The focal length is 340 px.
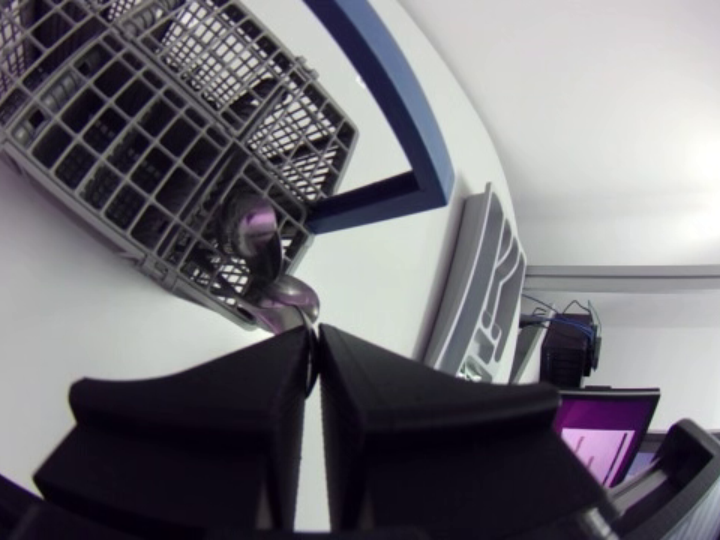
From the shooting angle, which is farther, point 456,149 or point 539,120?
point 539,120

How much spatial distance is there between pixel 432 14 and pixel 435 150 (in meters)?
0.605

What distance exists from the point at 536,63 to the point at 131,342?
0.782 meters

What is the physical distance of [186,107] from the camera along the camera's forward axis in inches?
5.31

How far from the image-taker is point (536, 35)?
46.7cm

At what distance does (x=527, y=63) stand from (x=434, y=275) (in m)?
0.479

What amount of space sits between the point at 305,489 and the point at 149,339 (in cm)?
26.2

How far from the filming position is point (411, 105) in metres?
0.093

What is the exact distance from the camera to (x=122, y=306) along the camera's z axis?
0.674 feet

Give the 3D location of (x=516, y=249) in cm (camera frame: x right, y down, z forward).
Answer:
(35.2, -3.9, 70.3)

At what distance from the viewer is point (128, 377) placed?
207 mm

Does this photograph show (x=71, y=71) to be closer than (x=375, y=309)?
Yes

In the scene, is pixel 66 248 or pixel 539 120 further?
pixel 539 120

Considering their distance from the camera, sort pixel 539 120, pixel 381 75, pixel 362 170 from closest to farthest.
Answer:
pixel 381 75 → pixel 362 170 → pixel 539 120

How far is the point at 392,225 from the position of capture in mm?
441

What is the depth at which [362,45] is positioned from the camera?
76 millimetres

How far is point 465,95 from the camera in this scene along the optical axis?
0.656m

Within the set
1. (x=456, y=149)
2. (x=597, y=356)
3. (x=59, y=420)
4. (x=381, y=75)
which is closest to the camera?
(x=381, y=75)

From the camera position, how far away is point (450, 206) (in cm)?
56.9

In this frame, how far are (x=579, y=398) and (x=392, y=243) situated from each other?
1.047m

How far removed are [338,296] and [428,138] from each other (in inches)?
11.01

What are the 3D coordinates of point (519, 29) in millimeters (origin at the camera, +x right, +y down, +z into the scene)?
(322, -437, 470)

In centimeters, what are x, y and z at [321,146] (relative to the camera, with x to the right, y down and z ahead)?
(-2.3, -7.8, 20.4)
